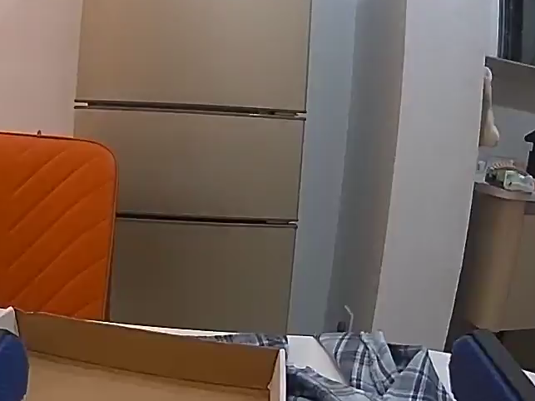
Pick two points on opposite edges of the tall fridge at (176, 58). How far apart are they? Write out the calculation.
True span ≈ 50.3 cm
Edge pixels: (80, 52), (306, 67)
Span in pixels = √((306 - 80)² + (67 - 52)²) = 226 px
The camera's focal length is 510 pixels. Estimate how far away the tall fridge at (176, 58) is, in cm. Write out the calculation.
Distance = focal length × true span / span in pixels = 510 × 50.3 / 226 = 113.5 cm
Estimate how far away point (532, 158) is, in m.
1.612
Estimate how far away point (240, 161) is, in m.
1.120
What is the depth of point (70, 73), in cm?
155.7
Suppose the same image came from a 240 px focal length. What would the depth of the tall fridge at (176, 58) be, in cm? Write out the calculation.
Distance = focal length × true span / span in pixels = 240 × 50.3 / 226 = 53.4 cm
